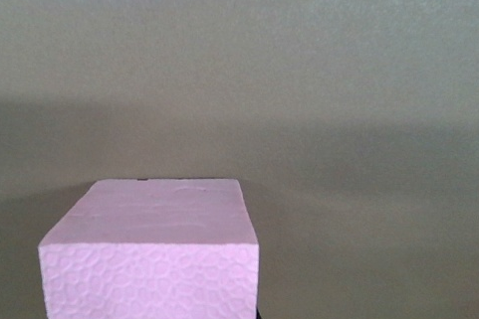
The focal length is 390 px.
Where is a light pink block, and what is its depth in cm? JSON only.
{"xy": [150, 261], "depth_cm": 10.1}
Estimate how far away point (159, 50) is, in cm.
15.2
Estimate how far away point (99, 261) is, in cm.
10.1
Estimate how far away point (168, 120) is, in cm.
15.9
